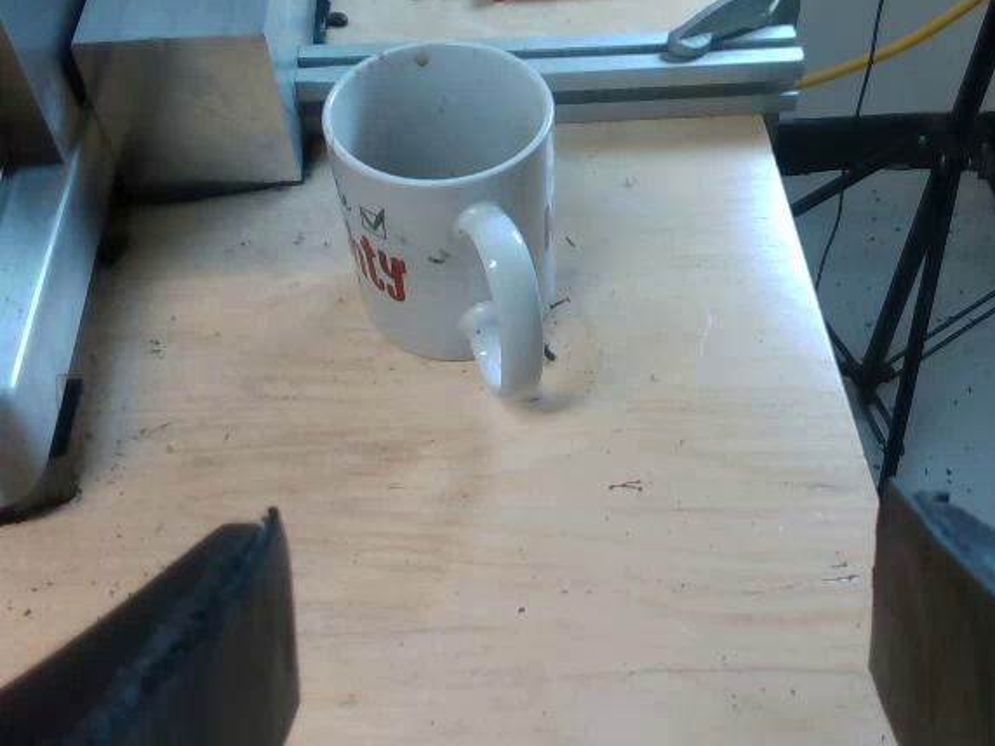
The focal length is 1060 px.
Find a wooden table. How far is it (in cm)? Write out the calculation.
Pixel: (698, 468)
Endpoints: (77, 431), (853, 431)
Size in the image = 853 - 77 = 776 px
Physical size ≈ 30.4 cm
Distance = focal length × physical size / size in the image = 1060 × 30.4 / 776 = 41.5 cm
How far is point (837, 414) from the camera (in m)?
0.421
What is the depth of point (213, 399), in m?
0.432
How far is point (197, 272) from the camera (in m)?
0.479
